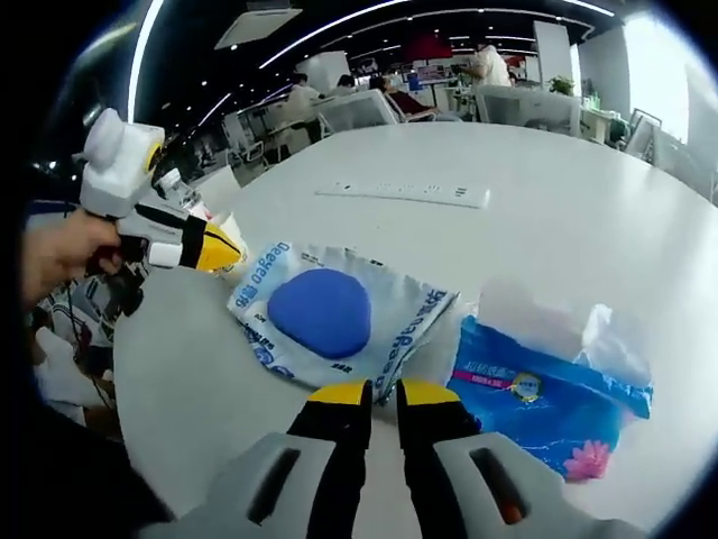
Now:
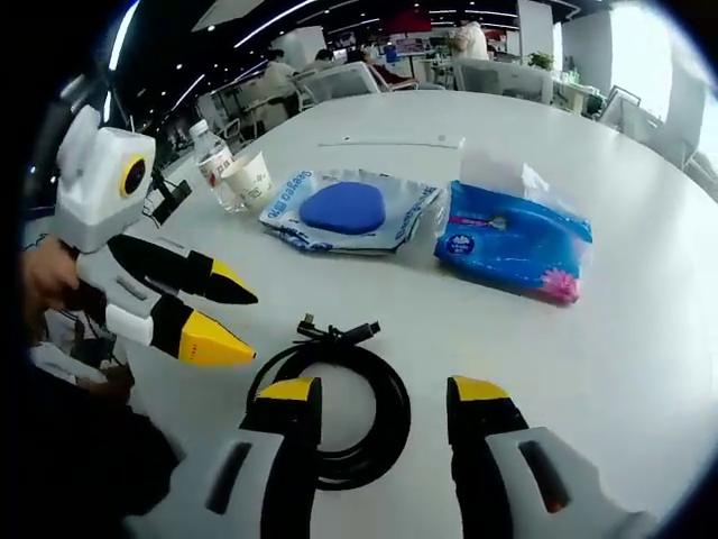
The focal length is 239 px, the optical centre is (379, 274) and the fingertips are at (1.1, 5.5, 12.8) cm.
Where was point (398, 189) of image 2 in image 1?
[391, 290]
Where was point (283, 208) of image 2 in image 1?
[253, 294]
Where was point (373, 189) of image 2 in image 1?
[357, 286]
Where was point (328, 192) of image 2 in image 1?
[303, 281]
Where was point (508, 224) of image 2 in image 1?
[540, 387]
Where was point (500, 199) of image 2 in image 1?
[534, 358]
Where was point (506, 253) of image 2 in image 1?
[528, 431]
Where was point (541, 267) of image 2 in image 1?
[570, 448]
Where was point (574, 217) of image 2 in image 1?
[635, 375]
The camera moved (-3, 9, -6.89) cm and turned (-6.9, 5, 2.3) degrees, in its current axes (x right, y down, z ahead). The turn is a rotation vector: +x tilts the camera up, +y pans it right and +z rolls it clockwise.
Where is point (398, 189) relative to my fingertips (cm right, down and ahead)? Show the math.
Match in image 1: (391, 290)
Lens distortion: small
Without the rotation = (391, 290) rotated by (6.9, -5, -2.3) degrees = (370, 261)
Shift in y = 261 - 189 = 72 px
Pixels from centre = 261 - 274 = -13 px
Depth = (focal length * move down - pixels from centre * move ahead) / shift = (239 * 9 - (-13) * (-6.89)) / 72 = (2151 - 89.57) / 72 = 2061.43 / 72 = 28.6 cm
Right of the camera: about 2.5 cm
Down from the camera: about -10.7 cm
Offset = (right, down, depth) - fingertips = (2.5, -10.7, 28.6) - (1.1, 5.5, 12.8) = (1.4, -16.2, 15.8) cm
Between the fingers? no
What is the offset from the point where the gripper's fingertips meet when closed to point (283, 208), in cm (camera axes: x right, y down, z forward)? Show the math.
Match in image 1: (253, 294)
Lens distortion: too large to triangulate
Depth: about 29.9 cm
Right of the camera: about -13.1 cm
Down from the camera: about -9.1 cm
Offset = (right, down, depth) - fingertips = (-13.1, -9.1, 29.9) - (1.1, 5.5, 12.8) = (-14.2, -14.6, 17.1) cm
Between the fingers? no
